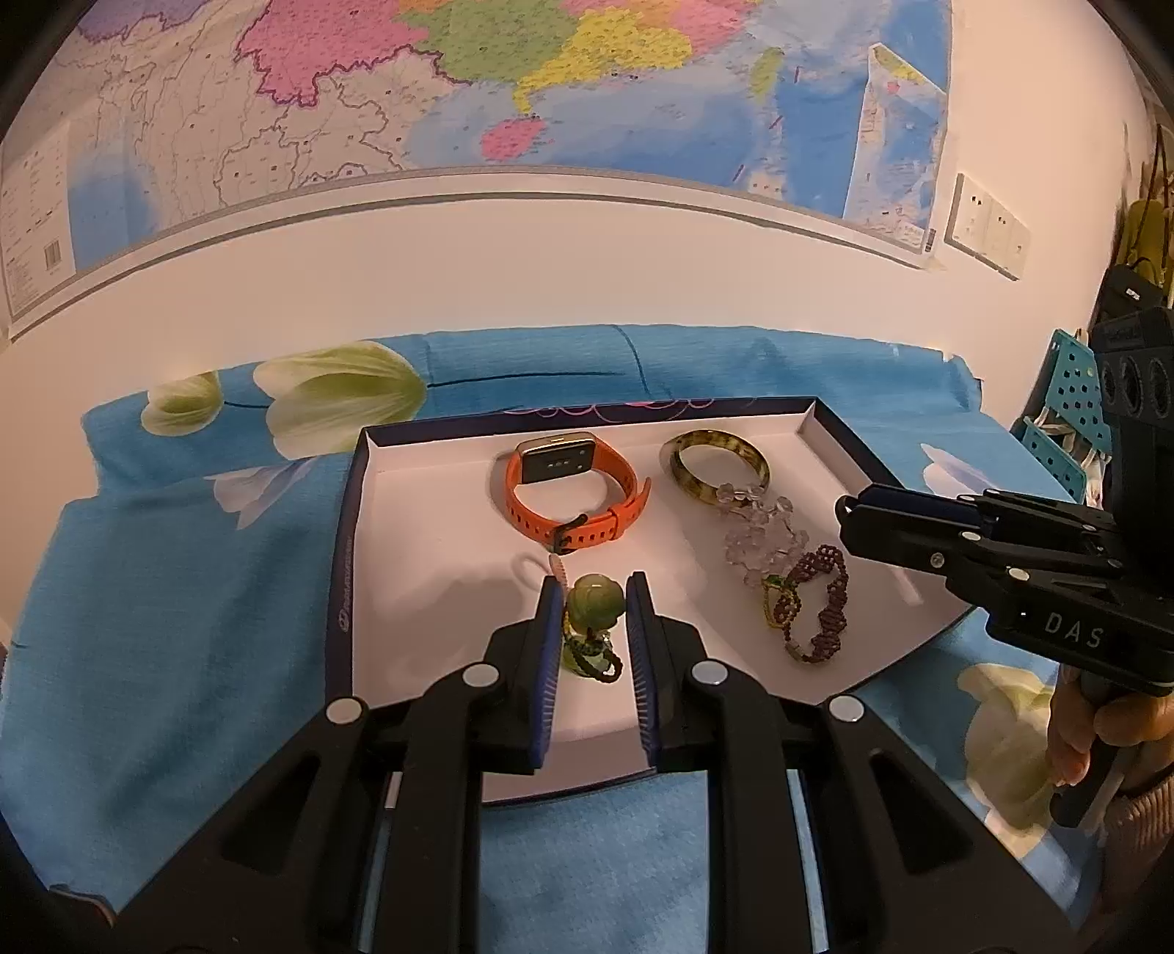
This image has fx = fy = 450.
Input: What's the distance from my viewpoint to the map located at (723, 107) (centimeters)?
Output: 22.3 centimeters
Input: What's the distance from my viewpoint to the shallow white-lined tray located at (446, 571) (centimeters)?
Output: 19.1 centimeters
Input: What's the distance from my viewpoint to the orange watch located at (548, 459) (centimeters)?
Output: 23.2 centimeters
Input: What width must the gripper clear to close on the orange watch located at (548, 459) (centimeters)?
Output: 6.7 centimeters
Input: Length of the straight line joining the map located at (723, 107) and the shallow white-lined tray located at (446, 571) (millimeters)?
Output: 333 millimeters
